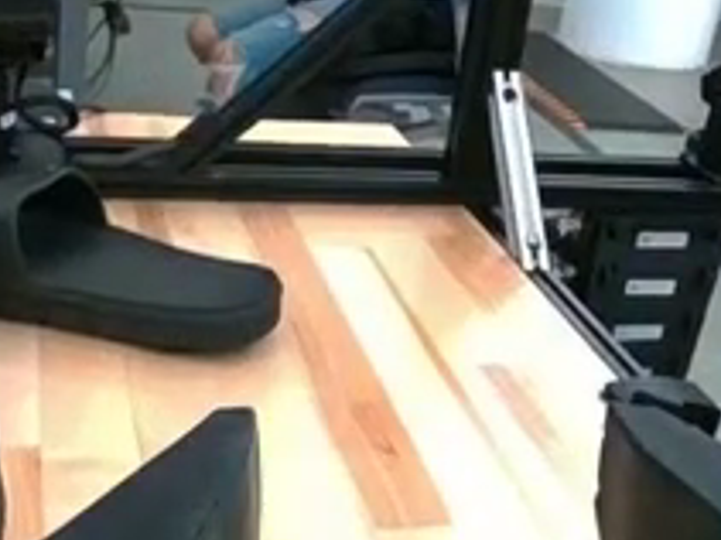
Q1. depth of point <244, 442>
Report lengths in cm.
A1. Maybe 9.6 cm.

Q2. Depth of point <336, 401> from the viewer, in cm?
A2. It's roughly 57.6 cm from the lens.

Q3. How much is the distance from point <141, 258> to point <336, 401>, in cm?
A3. Just about 14.5 cm.

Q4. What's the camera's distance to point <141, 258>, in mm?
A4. About 630 mm.

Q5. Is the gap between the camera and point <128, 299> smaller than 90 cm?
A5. yes

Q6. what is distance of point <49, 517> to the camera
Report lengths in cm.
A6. About 46.3 cm from the camera.

